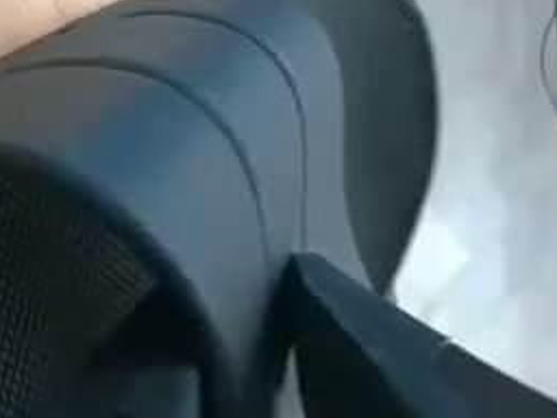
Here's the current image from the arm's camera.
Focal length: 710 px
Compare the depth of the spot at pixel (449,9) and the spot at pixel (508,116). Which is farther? the spot at pixel (508,116)
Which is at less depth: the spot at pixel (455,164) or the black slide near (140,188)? the black slide near (140,188)
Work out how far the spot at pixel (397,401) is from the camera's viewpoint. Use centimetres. approximately 6.9 cm
